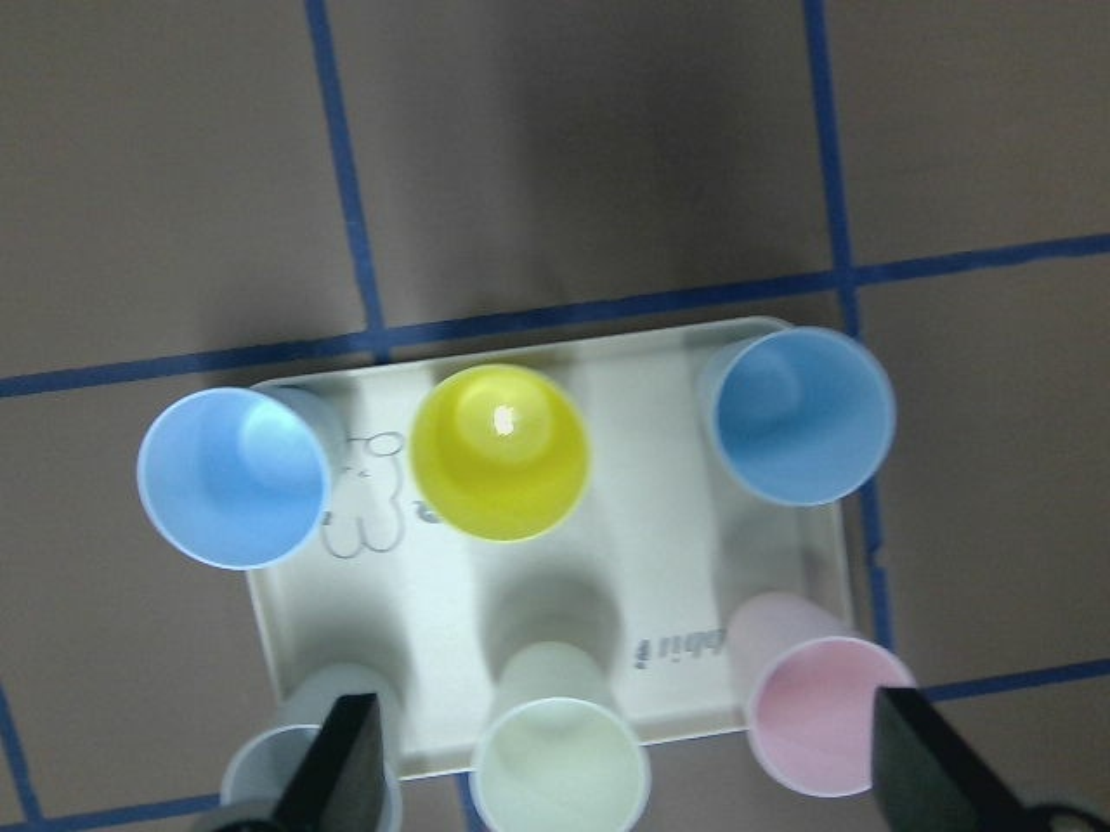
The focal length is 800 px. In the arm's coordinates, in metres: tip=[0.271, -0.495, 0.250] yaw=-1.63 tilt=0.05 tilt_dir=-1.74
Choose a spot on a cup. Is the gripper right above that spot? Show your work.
Cup: pixel (795, 403)
Going straight down, the gripper lands at: (574, 508)
Error right in the image ≈ 0.112 m
Error up in the image ≈ 0.036 m
Image right, in the arm's axes = (cos(yaw), sin(yaw)) = (cos(-1.63), sin(-1.63)) = (-0.059, -0.998)
Image up, in the arm's axes = (-sin(yaw), cos(yaw)) = (0.998, -0.059)
Move = error right × image right + error up × image up = 0.112 × (-0.059, -0.998) + 0.036 × (0.998, -0.059) = (0.029, -0.114) m
New position = tip + move = (0.271, -0.495) + (0.029, -0.114) = (0.300, -0.609) m
Length of the move = √(0.029² + (-0.114)²) = 0.118 m
Lined up (within 0.02 m)? 0.118 ≥ 0.02, so no
